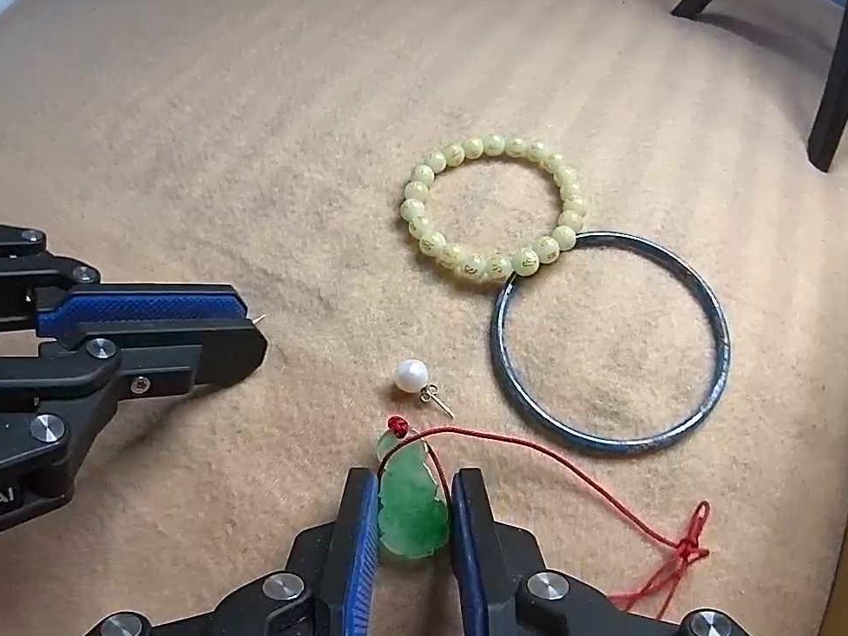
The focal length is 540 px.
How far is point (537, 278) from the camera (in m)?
0.16
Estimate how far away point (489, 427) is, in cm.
13.6
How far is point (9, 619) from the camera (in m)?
0.12
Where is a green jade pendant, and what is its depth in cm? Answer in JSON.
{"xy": [413, 520], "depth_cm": 12.1}
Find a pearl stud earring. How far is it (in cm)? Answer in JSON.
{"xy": [413, 378], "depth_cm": 14.0}
